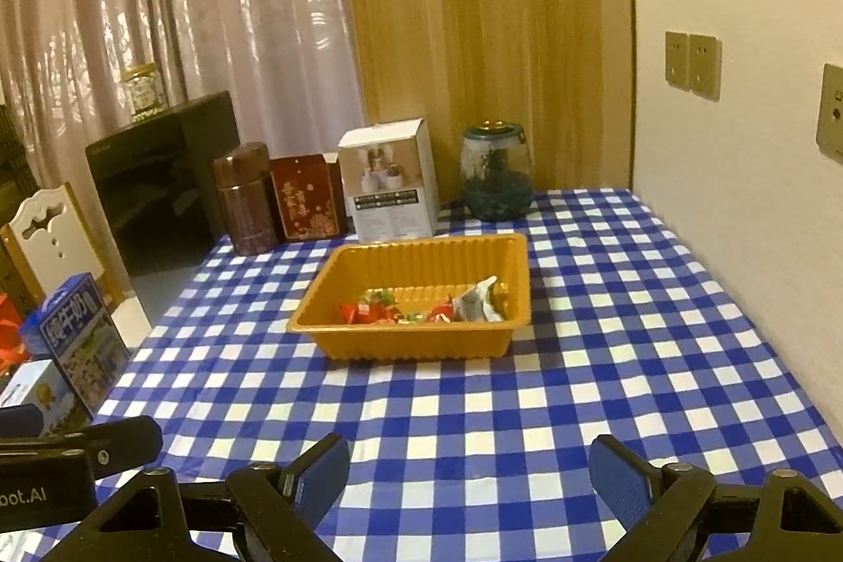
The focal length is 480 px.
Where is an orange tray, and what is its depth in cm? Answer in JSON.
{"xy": [429, 271], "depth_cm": 67.0}
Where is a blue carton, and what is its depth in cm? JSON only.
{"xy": [70, 330], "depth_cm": 79.9}
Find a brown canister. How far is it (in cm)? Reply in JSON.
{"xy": [243, 172], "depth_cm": 75.3}
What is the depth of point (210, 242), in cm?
100.1
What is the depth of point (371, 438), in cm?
45.7
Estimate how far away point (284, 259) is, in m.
0.800
